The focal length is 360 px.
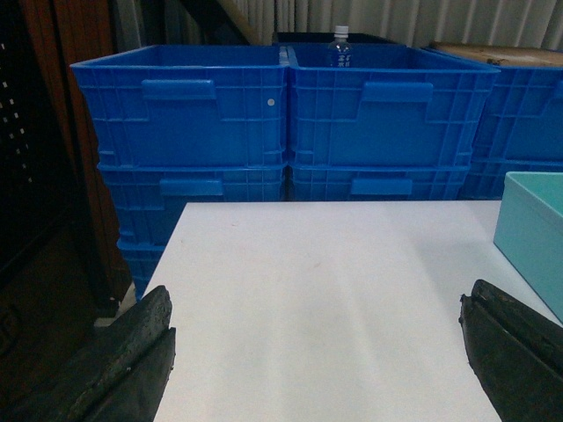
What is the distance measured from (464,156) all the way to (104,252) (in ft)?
3.550

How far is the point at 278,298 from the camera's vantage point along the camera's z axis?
0.405 meters

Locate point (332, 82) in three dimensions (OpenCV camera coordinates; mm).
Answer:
(66, -203, 525)

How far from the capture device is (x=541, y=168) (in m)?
0.644

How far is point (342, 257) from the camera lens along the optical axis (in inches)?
18.68

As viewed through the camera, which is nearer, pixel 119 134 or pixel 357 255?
pixel 357 255

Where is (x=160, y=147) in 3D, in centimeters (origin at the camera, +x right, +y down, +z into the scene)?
(-20.2, -11.4, 55.9)

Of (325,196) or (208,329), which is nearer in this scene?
(208,329)

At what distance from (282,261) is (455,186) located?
358mm

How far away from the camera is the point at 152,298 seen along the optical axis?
90mm

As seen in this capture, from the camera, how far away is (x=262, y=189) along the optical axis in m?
0.606

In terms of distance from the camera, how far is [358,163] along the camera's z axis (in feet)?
1.962

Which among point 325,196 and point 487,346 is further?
point 325,196

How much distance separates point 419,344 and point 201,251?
292 mm

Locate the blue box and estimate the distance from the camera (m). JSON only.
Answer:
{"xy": [533, 228], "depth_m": 0.408}

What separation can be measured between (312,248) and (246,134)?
209mm

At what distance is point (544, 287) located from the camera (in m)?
0.393

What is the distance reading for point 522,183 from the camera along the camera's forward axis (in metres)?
0.468
